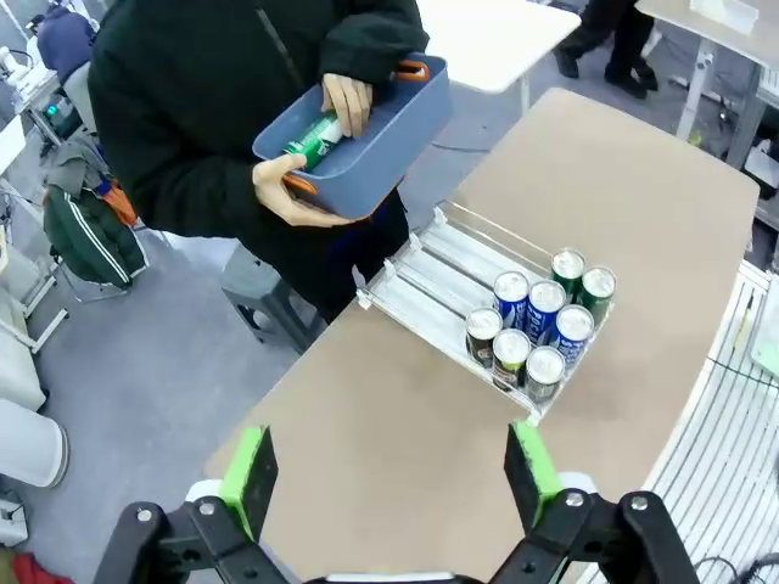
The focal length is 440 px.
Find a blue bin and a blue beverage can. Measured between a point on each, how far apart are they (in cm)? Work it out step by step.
Blue bin: at (360, 170), depth ≈ 52.3 cm
Blue beverage can: at (513, 286), depth ≈ 60.1 cm
Offset across the image ≈ 25.2 cm
Depth offset = 60.1 - 52.3 = 7.8 cm
Straight-line distance = sqrt(offset across the image^2 + depth offset^2) = sqrt(25.2^2 + 7.8^2) = 26.4 cm
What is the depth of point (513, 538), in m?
0.556
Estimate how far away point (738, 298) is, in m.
0.767
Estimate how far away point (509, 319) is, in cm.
63.5
